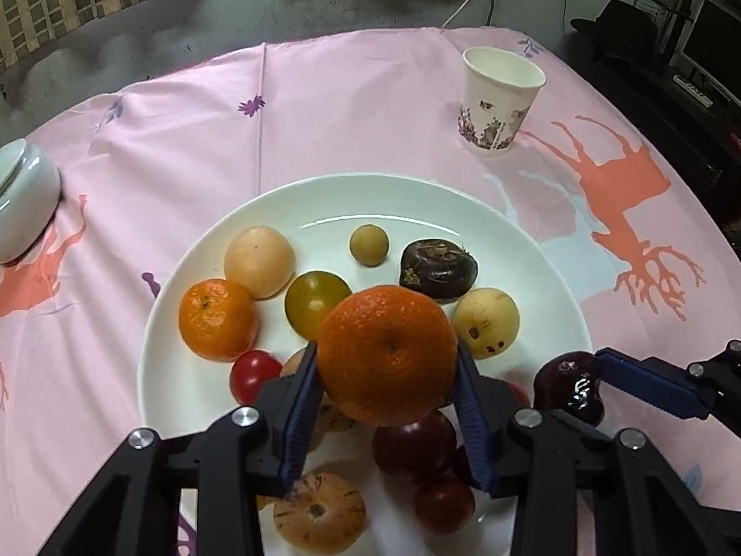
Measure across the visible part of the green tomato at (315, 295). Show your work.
Real span ≈ 3.6 cm
Edge pixels: (292, 326), (332, 274)
Span in the image = sqrt((332 - 292)^2 + (326 - 274)^2) = 66 px
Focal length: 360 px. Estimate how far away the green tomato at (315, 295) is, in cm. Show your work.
Distance = focal length * real span / span in the image = 360 * 3.6 / 66 = 19.6 cm
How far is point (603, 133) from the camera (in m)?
0.325
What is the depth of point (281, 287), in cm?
21.2
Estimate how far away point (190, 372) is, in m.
0.181
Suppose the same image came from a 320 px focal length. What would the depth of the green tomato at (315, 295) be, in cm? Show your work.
Distance = focal length * real span / span in the image = 320 * 3.6 / 66 = 17.5 cm
